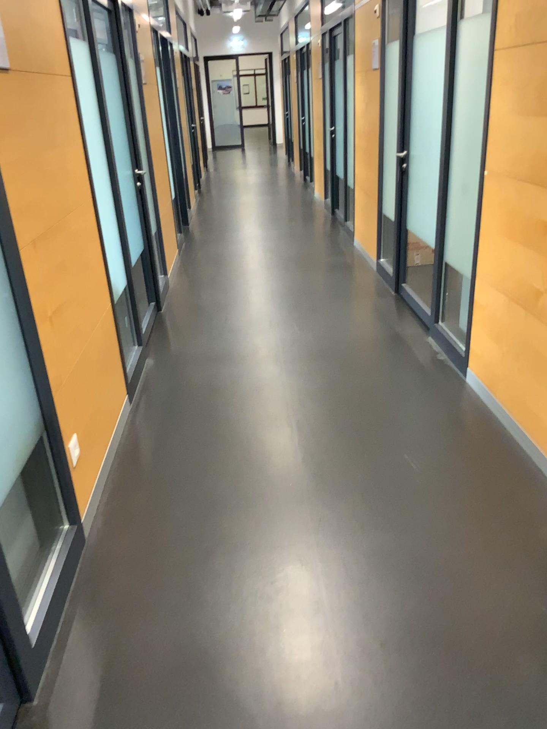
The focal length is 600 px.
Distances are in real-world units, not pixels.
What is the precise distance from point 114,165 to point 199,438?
161 cm

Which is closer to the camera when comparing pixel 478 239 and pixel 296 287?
pixel 478 239

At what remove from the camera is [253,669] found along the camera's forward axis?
1.69 metres

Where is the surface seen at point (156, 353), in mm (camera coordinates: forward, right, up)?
(3865, -739, 22)

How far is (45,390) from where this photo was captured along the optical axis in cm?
181

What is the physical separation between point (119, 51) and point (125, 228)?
42.2 inches

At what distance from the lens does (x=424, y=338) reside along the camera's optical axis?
12.6 ft

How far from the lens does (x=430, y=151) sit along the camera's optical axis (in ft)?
13.3

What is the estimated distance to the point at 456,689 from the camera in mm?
1591

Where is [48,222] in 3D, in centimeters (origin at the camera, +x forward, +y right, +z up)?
(203, -75, 45)

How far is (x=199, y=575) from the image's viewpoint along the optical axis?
2029mm

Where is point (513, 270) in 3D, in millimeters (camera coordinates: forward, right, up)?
(2598, 1034, 370)

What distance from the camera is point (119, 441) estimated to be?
2838 mm

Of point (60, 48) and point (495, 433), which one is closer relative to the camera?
point (60, 48)

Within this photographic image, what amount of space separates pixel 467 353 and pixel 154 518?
177 centimetres

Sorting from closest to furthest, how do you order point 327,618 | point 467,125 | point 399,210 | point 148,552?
point 327,618 → point 148,552 → point 467,125 → point 399,210

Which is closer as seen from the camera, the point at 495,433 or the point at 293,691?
the point at 293,691

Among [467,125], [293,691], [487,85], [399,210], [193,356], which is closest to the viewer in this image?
[293,691]

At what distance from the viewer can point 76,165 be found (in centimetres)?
234

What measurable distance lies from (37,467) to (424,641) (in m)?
1.27

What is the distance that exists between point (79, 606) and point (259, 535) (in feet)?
2.12

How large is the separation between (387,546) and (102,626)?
0.97 m

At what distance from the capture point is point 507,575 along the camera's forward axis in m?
1.96
